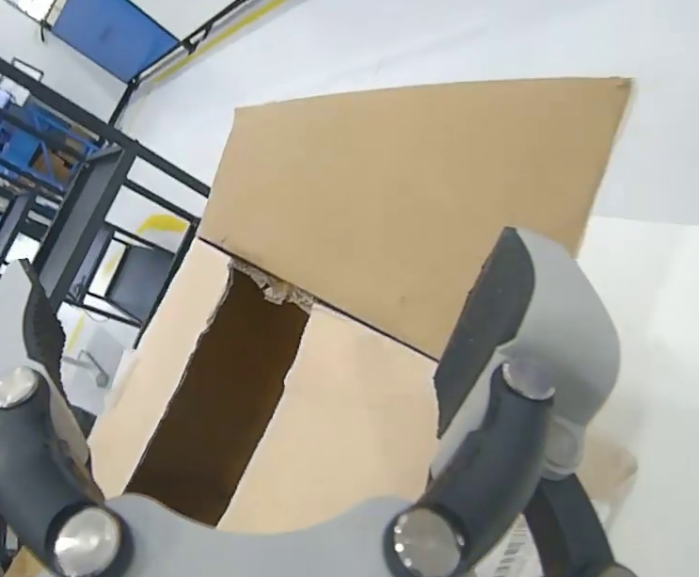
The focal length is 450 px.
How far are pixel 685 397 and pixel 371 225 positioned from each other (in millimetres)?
194

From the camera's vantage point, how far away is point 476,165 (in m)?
0.18

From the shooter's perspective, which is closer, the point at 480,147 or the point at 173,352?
the point at 480,147

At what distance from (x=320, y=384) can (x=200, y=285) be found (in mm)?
134

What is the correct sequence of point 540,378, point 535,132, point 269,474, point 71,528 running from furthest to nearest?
1. point 269,474
2. point 535,132
3. point 540,378
4. point 71,528

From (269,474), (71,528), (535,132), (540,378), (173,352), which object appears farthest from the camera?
(173,352)

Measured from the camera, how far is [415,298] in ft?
0.64

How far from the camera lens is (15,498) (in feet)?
0.20

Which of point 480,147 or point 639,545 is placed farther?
point 639,545

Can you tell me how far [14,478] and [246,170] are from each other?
289mm

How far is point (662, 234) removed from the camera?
301 millimetres

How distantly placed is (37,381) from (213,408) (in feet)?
0.86

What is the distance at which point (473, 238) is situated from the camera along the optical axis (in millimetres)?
180

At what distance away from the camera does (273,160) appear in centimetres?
30.2

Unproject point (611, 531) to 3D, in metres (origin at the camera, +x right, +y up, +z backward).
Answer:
(0.135, -0.126, -0.275)

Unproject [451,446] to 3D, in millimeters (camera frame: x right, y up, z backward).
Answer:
(16, -26, -81)

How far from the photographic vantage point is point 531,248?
0.09 meters

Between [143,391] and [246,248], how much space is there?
5.18 inches

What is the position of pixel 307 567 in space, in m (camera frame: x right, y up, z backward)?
(-0.006, -0.033, -0.060)

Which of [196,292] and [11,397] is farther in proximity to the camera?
[196,292]

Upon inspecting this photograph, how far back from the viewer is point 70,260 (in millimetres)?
754

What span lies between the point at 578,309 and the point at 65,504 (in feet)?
0.28

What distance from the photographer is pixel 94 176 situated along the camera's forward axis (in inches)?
35.28
